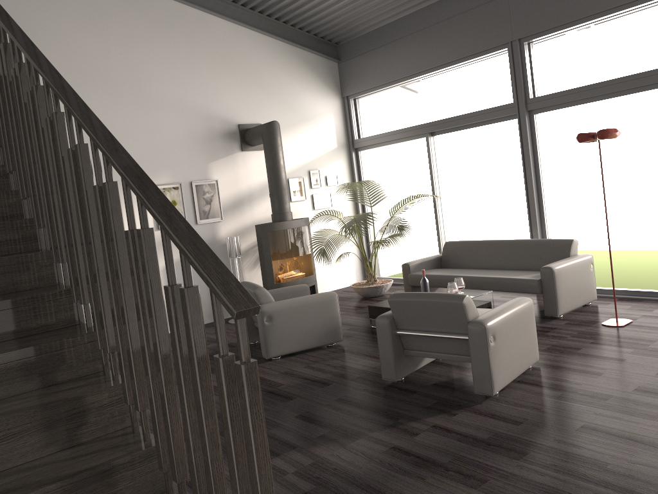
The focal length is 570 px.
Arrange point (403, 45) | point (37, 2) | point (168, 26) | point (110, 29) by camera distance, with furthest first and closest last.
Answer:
point (403, 45) > point (168, 26) > point (110, 29) > point (37, 2)

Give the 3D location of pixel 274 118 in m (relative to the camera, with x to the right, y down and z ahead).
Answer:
(-0.82, -1.59, 8.50)

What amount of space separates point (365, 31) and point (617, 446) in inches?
280

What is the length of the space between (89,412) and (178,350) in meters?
0.72

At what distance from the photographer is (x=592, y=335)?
16.5 feet

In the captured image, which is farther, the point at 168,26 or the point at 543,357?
the point at 168,26

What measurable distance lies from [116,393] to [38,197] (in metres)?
1.21

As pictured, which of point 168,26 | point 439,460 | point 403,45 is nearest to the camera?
point 439,460

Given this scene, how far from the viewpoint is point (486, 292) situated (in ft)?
18.7

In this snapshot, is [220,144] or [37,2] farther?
[220,144]

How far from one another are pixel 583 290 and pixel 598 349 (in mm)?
1453

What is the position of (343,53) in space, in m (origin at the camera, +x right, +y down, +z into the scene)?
(0.23, -2.76, 9.17)

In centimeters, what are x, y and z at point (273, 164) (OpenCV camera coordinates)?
(-75, -81, 773)

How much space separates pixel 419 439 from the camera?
11.2 ft

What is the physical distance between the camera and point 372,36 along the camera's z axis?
28.3ft

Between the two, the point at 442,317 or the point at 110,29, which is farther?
the point at 110,29

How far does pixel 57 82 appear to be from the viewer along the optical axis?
93.2 inches

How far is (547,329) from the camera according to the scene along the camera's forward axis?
5.40 meters

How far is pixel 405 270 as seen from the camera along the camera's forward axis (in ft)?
23.7

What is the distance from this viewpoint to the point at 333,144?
9.19m

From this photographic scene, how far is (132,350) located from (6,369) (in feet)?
1.96

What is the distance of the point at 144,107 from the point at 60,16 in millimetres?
1365

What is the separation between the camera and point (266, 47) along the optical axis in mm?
8475
